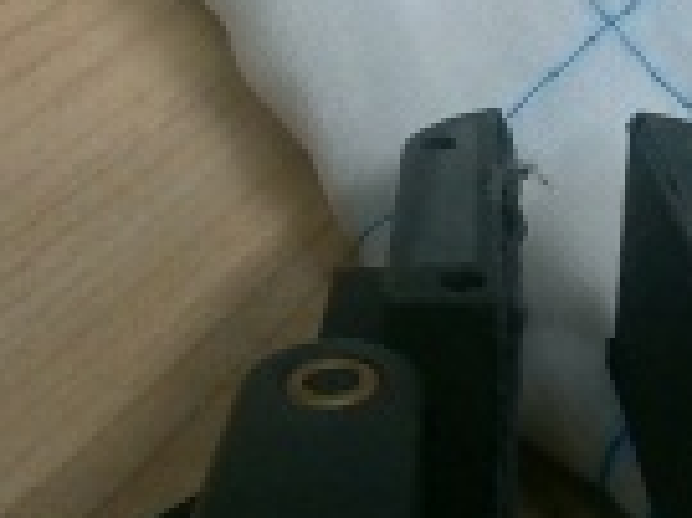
<question>Camera distance of the surface at (48, 79)? Roughly is fine. Answer in a sentence.</question>
<answer>The camera is 12 centimeters from the surface at (48, 79).</answer>
<question>Depth of the surface at (74, 115) from the viewer? Roughly is fine. Tell me briefly.</question>
<answer>Somewhere near 12 centimeters.</answer>
<question>For this photo, is the surface at (207, 58) or the surface at (663, 330) closer to the camera? Tell me briefly.</question>
<answer>Should be the surface at (663, 330).</answer>
<question>Using depth, how far is the surface at (576, 356) from the surface at (207, 58)? Roughly is fine. Answer in a sentence.</question>
<answer>It comes to 5 centimeters.</answer>
<question>For this image, is the surface at (576, 356) less than 3.9 centimeters away from the camera? (yes/no)</question>
<answer>No</answer>
<question>Which of the surface at (658, 412) and the surface at (64, 141) is the camera farther from? Answer in a sentence.</question>
<answer>I think the surface at (64, 141).</answer>
